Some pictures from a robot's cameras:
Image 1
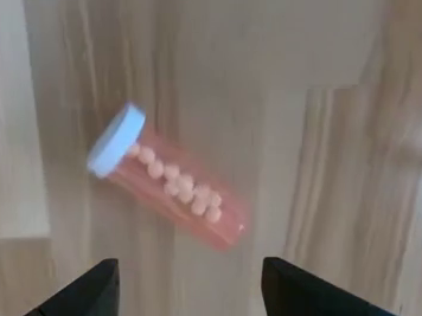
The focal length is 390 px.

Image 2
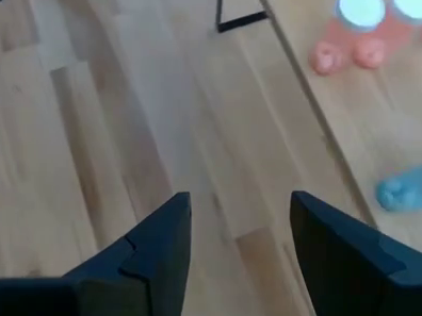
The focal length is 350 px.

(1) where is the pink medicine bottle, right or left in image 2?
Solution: Right.
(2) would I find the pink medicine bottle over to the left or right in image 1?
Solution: Left.
